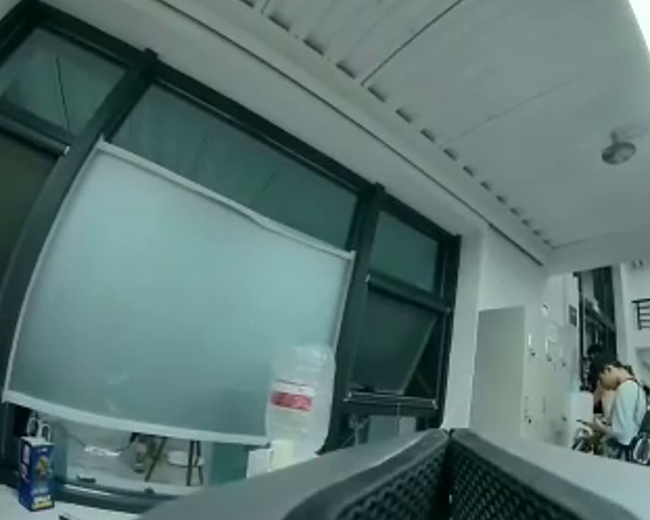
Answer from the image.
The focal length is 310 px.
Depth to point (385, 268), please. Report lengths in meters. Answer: Approximately 2.4 m.
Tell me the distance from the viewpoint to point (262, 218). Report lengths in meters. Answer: Approximately 1.9 m.
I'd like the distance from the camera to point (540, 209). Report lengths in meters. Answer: Approximately 2.4 m.
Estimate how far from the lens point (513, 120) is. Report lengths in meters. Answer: Approximately 1.7 m.
